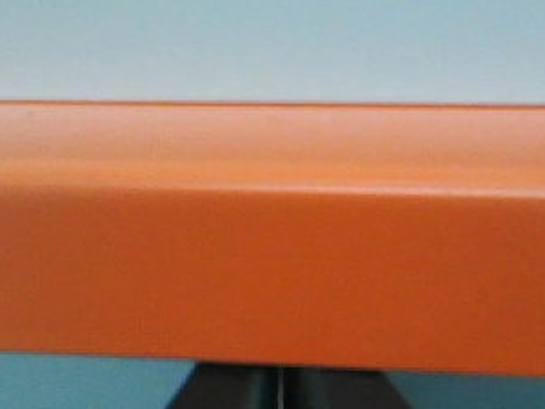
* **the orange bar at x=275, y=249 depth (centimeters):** 9
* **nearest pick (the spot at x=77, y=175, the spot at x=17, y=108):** spot at x=77, y=175
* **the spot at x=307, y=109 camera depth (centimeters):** 11
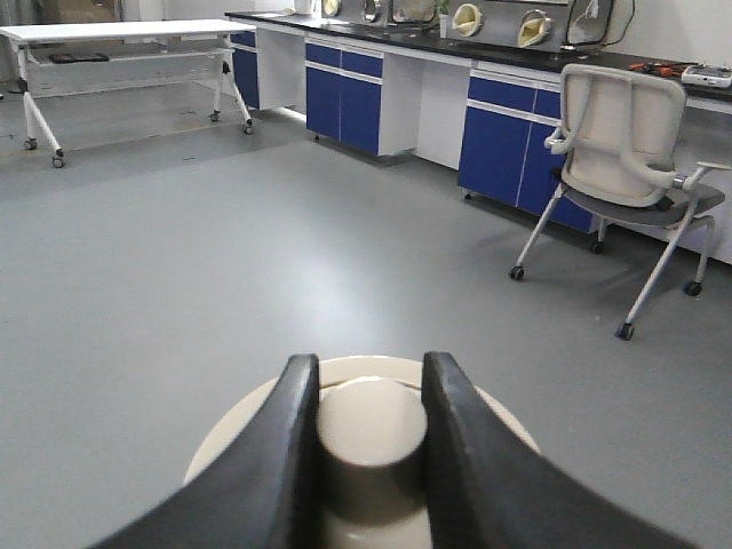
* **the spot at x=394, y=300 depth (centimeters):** 215
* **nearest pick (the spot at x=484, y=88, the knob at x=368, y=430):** knob at x=368, y=430
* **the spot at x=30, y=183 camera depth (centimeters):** 313
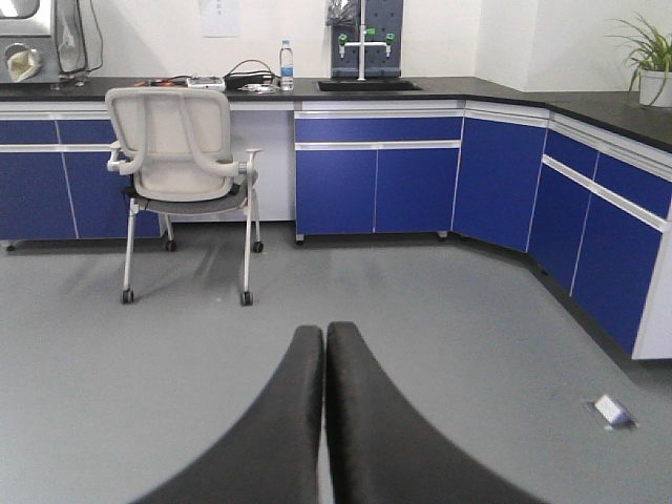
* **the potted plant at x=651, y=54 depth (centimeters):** 201
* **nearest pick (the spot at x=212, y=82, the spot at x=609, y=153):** spot at x=609, y=153
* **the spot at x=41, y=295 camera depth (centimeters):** 209
